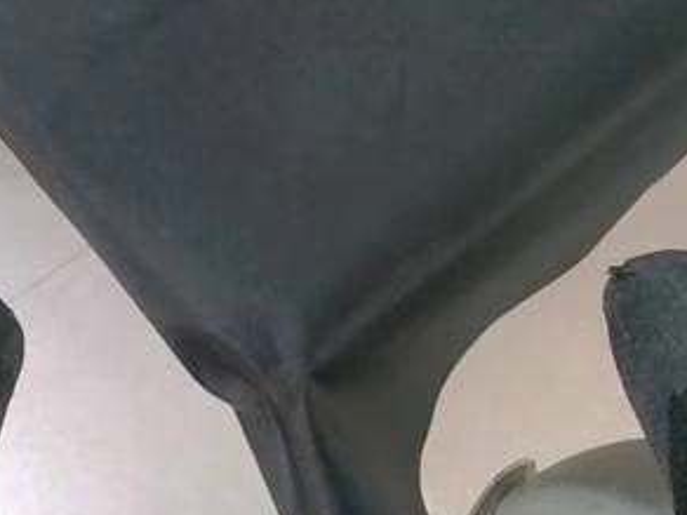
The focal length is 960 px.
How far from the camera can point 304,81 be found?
8.79 inches

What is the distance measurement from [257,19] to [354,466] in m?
0.106

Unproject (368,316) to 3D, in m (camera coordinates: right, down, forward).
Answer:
(0.005, 0.012, 0.205)

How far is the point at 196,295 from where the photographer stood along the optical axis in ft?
0.660

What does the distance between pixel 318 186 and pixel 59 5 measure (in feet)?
0.253

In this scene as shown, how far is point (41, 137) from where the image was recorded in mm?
210

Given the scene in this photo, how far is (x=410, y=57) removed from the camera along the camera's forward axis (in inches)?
9.04

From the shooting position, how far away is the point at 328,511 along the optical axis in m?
0.208

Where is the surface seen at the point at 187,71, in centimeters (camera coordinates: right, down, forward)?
(-3.6, -4.3, 22.0)

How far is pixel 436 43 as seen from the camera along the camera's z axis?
0.762ft

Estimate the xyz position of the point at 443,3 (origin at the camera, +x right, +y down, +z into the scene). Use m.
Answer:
(0.025, -0.063, 0.238)

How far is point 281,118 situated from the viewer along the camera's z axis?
219mm

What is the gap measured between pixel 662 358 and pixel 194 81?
0.494 feet

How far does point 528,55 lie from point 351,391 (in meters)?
0.094

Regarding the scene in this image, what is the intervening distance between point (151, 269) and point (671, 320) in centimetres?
13.4

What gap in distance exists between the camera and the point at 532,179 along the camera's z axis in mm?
224

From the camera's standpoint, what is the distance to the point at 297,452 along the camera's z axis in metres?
0.204

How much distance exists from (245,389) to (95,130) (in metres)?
0.067
